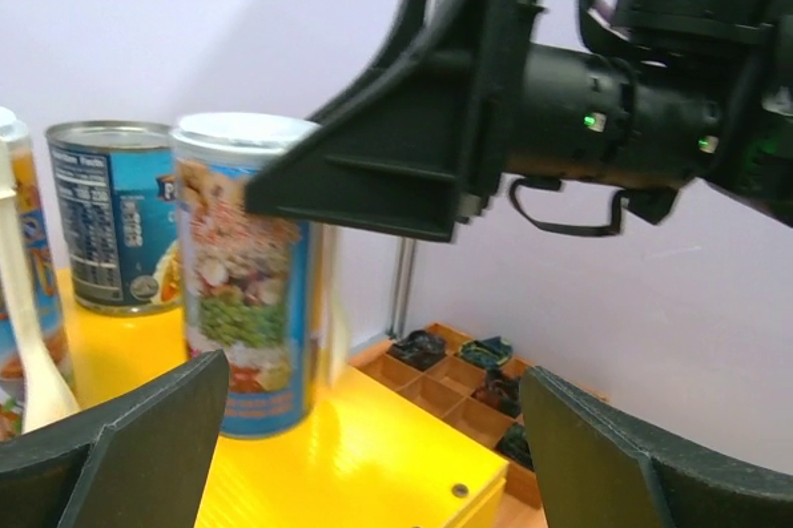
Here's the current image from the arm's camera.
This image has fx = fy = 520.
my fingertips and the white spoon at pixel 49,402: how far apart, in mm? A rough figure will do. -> 140 mm
